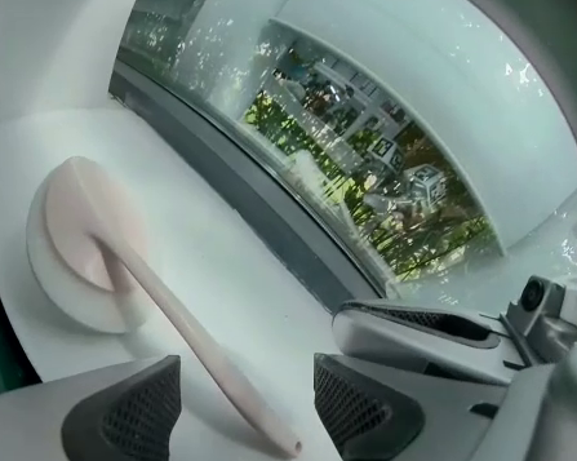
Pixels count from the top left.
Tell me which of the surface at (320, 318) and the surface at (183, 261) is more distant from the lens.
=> surface at (320, 318)
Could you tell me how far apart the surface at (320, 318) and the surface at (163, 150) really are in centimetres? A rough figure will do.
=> 36
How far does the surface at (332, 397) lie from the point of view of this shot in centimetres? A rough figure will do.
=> 6
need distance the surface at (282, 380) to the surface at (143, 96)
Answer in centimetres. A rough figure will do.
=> 53
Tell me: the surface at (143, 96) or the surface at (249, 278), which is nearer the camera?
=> surface at (249, 278)
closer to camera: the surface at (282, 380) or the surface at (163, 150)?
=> surface at (282, 380)
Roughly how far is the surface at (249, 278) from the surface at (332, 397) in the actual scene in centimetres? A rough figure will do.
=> 18
